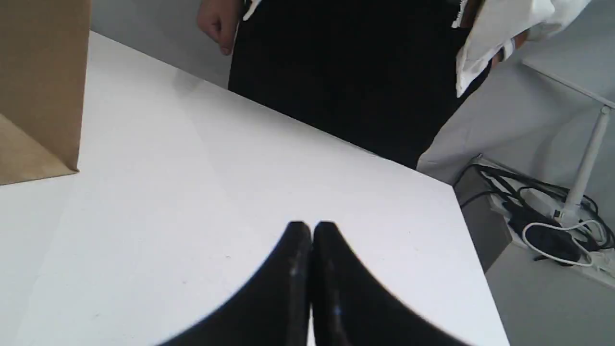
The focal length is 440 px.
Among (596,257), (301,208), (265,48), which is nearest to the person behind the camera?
(301,208)

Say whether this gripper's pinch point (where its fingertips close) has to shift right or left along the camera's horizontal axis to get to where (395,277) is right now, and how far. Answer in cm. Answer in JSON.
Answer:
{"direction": "right", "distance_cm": 8.6}

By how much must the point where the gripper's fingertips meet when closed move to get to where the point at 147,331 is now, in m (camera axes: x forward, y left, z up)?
(0.175, 0.111, -0.094)

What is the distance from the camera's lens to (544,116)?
115.8cm

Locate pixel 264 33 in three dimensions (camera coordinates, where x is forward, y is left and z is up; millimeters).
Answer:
(674, 72, 175)

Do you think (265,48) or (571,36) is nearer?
(265,48)

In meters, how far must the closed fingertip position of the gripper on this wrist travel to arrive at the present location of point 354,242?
0.363

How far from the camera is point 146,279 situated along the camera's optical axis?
0.332 meters

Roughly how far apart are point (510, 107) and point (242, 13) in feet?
2.638

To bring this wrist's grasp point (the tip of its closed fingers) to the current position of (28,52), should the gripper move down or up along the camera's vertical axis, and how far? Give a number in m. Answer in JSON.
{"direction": "up", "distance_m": 0.100}

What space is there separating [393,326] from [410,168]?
657 mm

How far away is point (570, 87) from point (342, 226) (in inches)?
34.01

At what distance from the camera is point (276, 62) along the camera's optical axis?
0.690 metres

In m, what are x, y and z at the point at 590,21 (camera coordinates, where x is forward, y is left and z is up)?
(1.006, -0.636, 0.288)

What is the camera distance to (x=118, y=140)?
47.0 centimetres

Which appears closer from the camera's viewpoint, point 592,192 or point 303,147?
point 303,147

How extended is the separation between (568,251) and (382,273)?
2.388 ft

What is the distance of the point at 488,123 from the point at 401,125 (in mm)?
616

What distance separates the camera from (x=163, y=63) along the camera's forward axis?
0.688 metres

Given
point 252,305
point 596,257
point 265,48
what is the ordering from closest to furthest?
point 252,305, point 265,48, point 596,257

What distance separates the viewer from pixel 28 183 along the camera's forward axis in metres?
0.368

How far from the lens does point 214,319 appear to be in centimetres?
6.9

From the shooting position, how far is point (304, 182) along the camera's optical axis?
54.2cm

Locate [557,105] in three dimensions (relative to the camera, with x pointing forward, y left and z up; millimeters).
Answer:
(1136, -632, 108)

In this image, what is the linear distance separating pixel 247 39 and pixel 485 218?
0.767 metres

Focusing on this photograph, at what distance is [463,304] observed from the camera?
45.5 centimetres

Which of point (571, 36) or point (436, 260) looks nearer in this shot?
point (436, 260)
